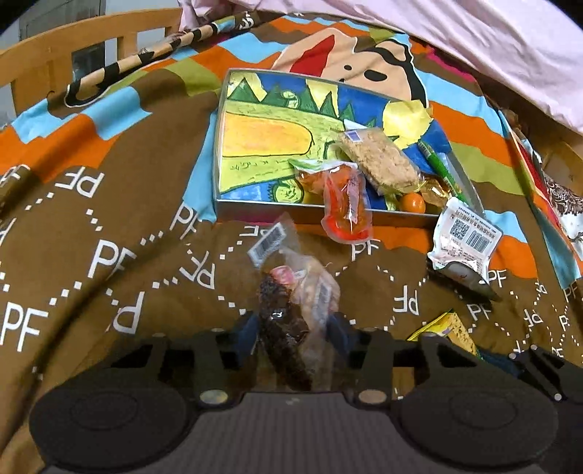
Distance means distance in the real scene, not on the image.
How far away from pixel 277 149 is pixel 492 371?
11.82 inches

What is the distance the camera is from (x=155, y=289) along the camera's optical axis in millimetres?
139

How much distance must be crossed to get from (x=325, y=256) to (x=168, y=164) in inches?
6.04

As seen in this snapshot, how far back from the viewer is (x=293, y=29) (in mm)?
418

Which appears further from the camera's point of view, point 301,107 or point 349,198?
point 301,107

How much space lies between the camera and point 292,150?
0.31 metres

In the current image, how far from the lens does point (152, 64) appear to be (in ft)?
1.00

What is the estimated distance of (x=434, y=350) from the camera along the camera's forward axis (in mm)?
80

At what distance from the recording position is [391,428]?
0.05m

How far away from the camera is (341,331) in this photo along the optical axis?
0.11 metres

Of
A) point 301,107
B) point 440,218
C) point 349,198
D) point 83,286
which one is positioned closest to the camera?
point 83,286

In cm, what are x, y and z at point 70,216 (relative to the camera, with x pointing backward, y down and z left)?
(-12.7, -2.4, 14.3)

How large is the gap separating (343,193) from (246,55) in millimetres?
338

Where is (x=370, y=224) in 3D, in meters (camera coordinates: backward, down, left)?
(-0.222, -0.025, -0.065)

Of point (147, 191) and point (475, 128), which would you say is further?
point (475, 128)

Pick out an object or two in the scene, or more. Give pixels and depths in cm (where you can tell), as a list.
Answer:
- green stick [437,164]: 35.5 cm
- dark snack packet [281,328]: 12.7 cm
- orange-red packet [346,208]: 22.8 cm
- clear peanut packet [317,292]
- shallow tin tray [219,146]: 26.4 cm
- oat bar [383,160]: 29.2 cm

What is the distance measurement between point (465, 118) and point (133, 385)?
609mm

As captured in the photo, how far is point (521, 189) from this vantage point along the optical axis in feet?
1.23
